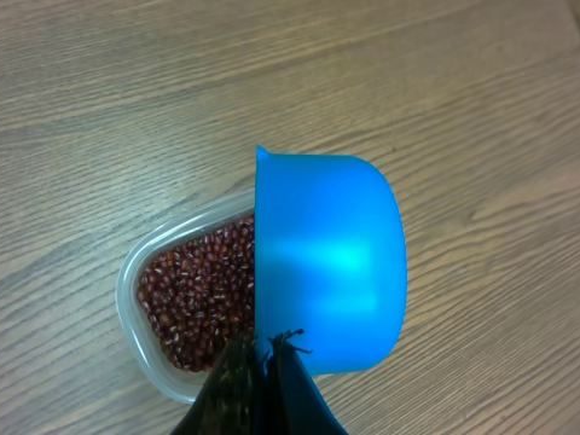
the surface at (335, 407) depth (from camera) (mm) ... 336
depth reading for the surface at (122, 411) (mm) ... 287
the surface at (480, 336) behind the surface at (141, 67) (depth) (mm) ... 64
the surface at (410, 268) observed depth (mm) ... 374
